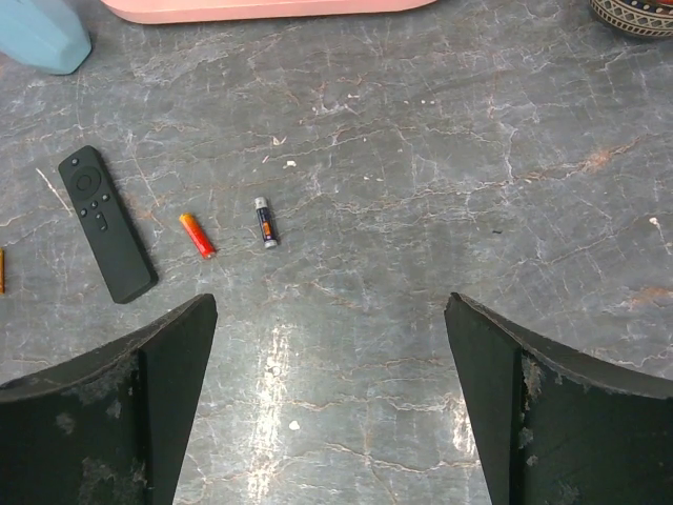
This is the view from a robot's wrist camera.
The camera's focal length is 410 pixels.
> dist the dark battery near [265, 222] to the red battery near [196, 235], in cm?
5.9
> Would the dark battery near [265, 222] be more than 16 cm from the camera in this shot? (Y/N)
Y
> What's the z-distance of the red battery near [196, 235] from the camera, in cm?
33.3
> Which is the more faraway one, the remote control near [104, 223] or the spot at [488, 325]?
remote control near [104, 223]
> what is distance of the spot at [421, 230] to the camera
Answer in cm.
30.8
